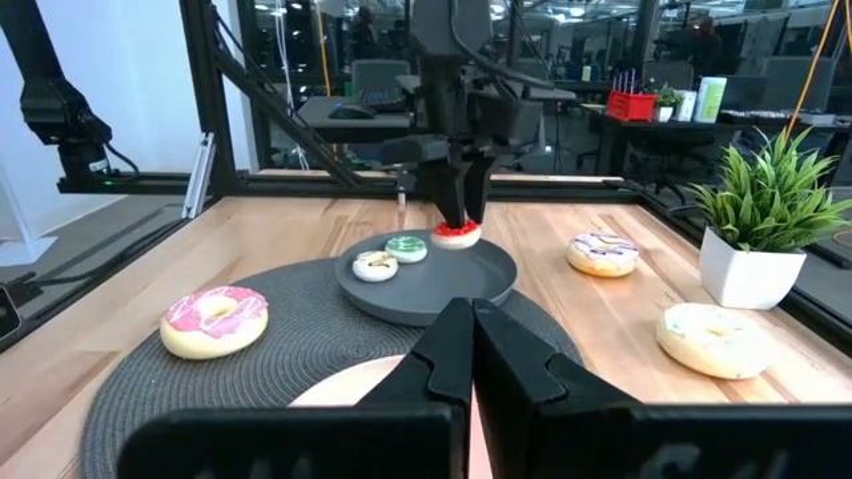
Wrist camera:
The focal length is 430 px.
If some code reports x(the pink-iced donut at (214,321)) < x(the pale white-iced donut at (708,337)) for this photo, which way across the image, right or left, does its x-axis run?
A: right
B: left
A
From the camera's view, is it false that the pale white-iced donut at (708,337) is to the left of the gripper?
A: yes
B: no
A
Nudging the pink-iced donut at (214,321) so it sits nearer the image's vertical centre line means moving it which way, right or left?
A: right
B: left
A
